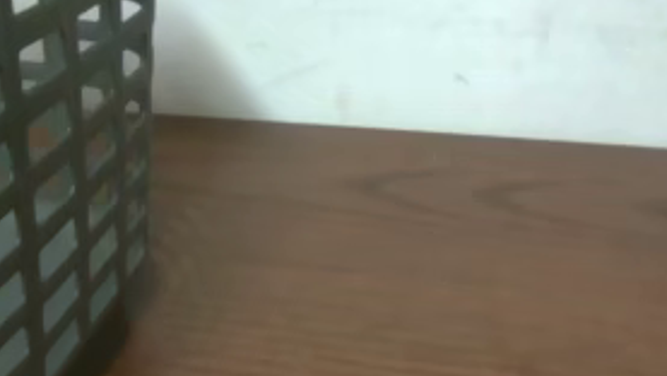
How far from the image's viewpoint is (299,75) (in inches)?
23.89

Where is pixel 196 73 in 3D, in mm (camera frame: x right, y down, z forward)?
(-107, -88, 616)

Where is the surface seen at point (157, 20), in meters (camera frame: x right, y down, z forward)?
(-0.133, -0.125, 0.601)

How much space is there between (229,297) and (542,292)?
17.0 centimetres

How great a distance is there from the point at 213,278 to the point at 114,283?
0.082 m

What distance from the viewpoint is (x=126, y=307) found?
0.405m

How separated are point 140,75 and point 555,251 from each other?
0.861ft

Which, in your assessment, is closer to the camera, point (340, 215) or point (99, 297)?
point (99, 297)

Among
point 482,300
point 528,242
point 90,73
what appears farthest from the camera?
point 528,242

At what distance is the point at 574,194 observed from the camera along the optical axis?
528mm

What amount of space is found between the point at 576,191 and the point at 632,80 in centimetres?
11.0

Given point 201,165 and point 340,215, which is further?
point 201,165

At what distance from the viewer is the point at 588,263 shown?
1.482 feet

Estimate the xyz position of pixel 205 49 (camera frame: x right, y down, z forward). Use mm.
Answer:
(-98, -104, 606)

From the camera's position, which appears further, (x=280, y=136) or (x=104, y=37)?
(x=280, y=136)

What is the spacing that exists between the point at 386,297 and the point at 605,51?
0.912 ft

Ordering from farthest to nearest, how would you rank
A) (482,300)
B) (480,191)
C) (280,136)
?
(280,136) → (480,191) → (482,300)

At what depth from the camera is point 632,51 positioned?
57.3cm

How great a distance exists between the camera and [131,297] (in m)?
0.411

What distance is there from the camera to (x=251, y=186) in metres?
0.527

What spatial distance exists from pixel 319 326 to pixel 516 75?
28.6 centimetres

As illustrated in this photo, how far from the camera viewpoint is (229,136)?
599 millimetres

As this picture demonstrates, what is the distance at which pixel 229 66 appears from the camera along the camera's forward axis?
61.0 centimetres
